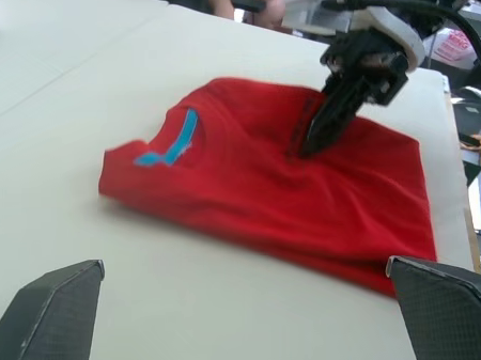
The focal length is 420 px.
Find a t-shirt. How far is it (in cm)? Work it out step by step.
Position in the image: (222, 173)
Edges: (162, 128), (430, 219)
Size in the image = √((430 − 162)² + (219 − 128)²) = 283 px
Physical size ≈ 21.4 cm
Depth = focal length × physical size ÷ size in the image = 420 × 21.4 ÷ 283 = 31.8 cm
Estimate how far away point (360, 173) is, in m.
0.33
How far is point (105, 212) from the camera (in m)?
0.27
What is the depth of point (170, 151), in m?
0.32
